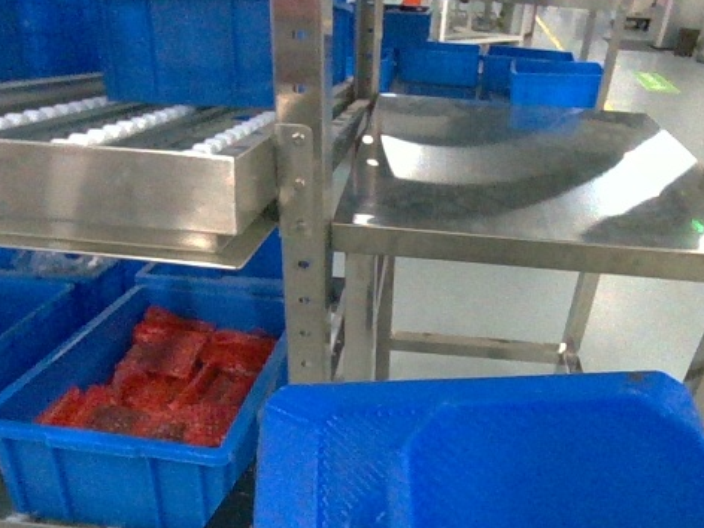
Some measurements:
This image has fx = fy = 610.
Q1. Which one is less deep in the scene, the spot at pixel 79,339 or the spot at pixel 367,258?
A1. The spot at pixel 367,258 is the nearer one.

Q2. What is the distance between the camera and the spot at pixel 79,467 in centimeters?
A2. Estimated at 78.6 cm.

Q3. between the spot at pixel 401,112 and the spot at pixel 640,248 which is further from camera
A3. The more distant is the spot at pixel 401,112.

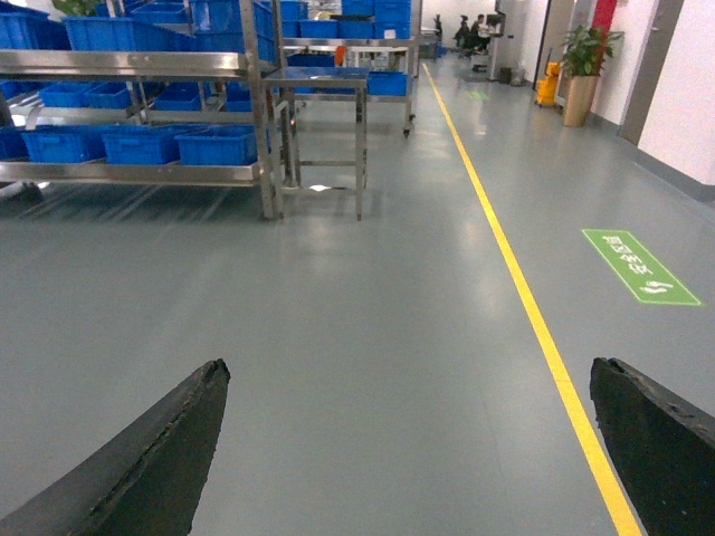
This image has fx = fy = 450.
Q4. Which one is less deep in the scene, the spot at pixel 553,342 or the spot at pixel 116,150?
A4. The spot at pixel 553,342 is the nearer one.

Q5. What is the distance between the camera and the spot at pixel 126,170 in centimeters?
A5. Estimated at 238.1 cm.

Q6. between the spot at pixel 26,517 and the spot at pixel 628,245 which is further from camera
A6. The more distant is the spot at pixel 628,245.

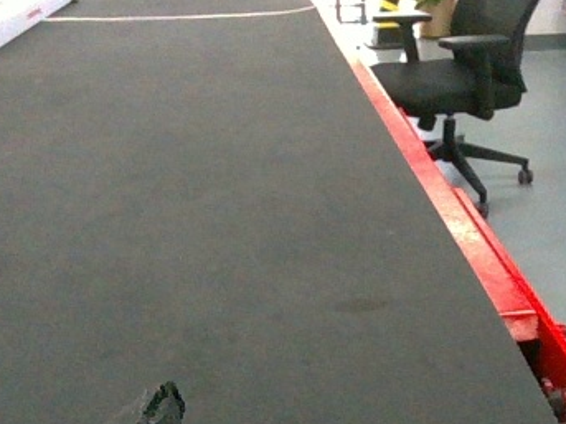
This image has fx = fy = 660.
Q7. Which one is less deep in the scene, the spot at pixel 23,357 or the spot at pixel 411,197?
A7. The spot at pixel 23,357 is the nearer one.

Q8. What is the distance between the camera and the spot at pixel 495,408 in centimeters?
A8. Estimated at 39.3 cm.

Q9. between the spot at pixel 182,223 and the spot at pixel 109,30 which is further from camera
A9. The more distant is the spot at pixel 109,30.

